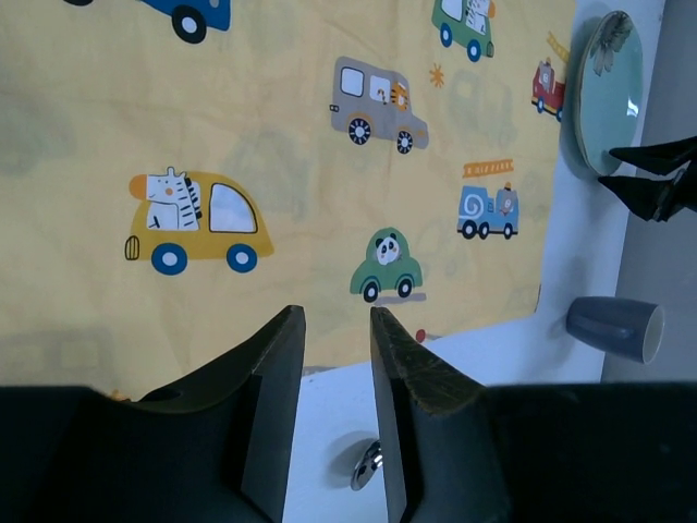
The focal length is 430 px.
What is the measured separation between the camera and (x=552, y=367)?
0.61 metres

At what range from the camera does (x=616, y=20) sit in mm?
511

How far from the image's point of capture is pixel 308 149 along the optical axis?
0.940 ft

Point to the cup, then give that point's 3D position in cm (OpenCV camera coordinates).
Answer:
(615, 325), at (34.3, 7.5, 54.8)

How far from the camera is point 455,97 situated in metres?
0.37

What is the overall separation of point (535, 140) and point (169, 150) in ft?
1.30

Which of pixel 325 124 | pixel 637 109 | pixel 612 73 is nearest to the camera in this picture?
pixel 325 124

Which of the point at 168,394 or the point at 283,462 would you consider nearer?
the point at 168,394

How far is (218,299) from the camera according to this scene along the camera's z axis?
10.36 inches

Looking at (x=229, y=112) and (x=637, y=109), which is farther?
(x=637, y=109)

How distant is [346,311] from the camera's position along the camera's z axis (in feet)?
1.10

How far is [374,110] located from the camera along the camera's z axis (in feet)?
1.04

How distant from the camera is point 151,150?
0.23 m

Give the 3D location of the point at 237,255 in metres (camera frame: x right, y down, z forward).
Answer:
(-0.071, -0.008, 0.267)

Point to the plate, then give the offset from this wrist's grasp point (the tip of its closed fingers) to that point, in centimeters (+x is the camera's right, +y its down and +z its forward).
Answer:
[607,93], offset (35.0, -25.1, 41.8)

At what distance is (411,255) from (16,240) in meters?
0.27

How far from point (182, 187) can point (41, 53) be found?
0.08 m

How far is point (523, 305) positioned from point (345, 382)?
0.917 ft

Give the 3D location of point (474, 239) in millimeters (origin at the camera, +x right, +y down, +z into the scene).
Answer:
(123, -29, 428)
